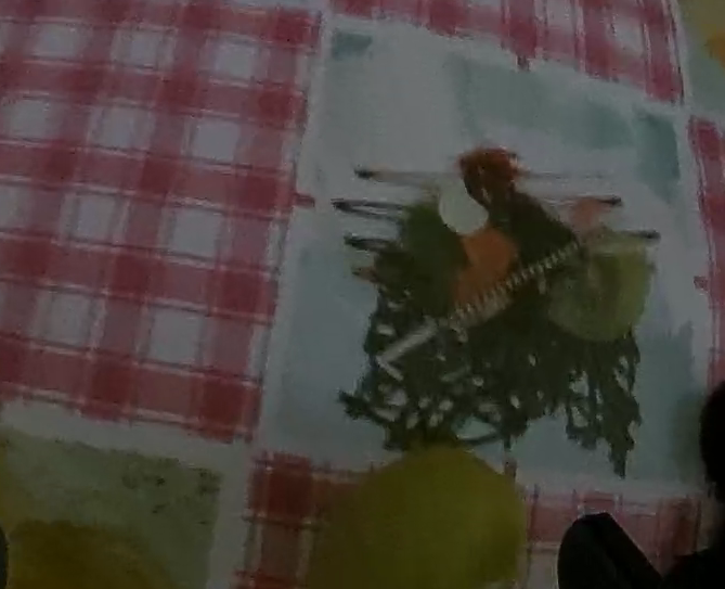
What is the true 3D distance from the green fruit @ (412,564) to the spot at (319,79)? No need to be exact. Use a full sentence.
The distance separating the green fruit @ (412,564) and the spot at (319,79) is roughly 13 cm.
What depth would a depth sensor at the camera report for the green fruit @ (412,564)? No need to be exact. Use a full sentence.
The green fruit @ (412,564) sits 11 cm from the camera.
Can you tell how far the spot at (681,201) is from the camera? No need to be exact. Use a full sentence.
The distance between the lens and the spot at (681,201) is 19 cm.
